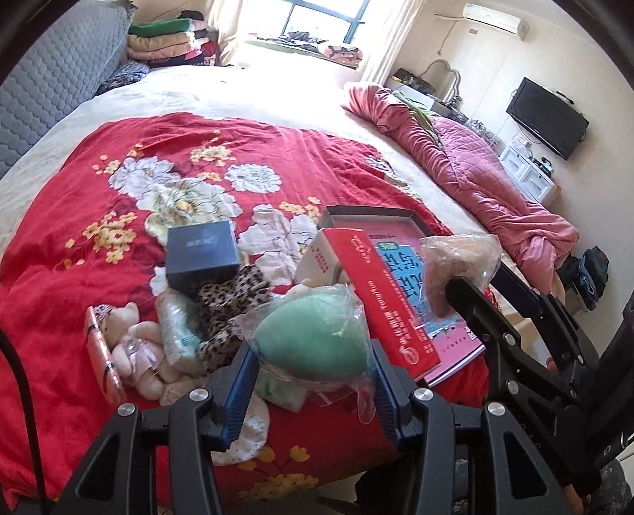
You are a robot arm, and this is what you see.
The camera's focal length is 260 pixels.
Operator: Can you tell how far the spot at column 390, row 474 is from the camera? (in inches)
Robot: About 9.3 inches.
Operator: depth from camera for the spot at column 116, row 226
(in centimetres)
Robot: About 27.5 centimetres.
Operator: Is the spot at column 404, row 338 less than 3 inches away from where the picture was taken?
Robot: No.
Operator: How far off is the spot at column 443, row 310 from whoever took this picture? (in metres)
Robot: About 0.138 metres.
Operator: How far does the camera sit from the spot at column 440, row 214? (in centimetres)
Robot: About 63.3 centimetres.
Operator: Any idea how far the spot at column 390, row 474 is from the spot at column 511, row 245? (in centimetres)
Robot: About 75.1 centimetres.
